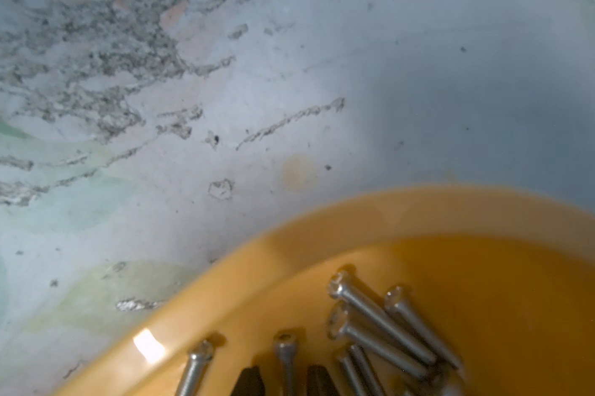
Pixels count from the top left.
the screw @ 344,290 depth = 3.7in
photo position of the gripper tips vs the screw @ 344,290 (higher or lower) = Lower
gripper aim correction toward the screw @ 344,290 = Right by 0.8in, then up by 1.0in
